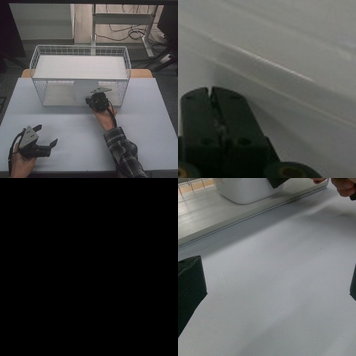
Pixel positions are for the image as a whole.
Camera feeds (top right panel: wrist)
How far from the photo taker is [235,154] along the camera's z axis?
3.04 inches

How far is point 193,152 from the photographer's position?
7.7cm

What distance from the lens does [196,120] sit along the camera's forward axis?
8.8 cm

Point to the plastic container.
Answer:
(326, 8)

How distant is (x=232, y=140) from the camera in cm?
7.9

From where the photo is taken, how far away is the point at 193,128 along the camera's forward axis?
84 mm

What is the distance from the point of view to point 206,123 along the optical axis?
87 millimetres

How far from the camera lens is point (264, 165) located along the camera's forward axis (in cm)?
7.9
